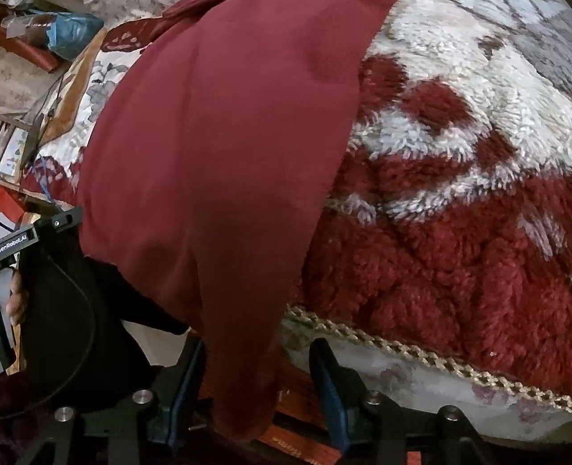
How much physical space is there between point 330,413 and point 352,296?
45 mm

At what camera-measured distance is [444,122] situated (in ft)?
0.265

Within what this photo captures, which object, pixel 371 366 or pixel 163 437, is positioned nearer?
pixel 163 437

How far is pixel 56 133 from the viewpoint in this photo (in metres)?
0.412

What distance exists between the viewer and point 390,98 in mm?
93

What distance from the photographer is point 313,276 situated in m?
0.112

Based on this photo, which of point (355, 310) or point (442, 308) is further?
point (355, 310)

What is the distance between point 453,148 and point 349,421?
3.70 inches

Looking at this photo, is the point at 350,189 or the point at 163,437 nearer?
the point at 163,437

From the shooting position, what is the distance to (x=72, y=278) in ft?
0.852

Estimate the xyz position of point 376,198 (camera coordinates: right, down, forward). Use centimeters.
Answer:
(3.3, -1.3, 9.5)

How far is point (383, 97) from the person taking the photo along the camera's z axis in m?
0.095

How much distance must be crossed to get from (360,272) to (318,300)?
23 millimetres

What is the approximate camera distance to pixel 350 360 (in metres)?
0.115

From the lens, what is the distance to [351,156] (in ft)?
0.334

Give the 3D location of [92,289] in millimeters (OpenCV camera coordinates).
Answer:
(-240, 65, 275)

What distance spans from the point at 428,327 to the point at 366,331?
1.04 inches
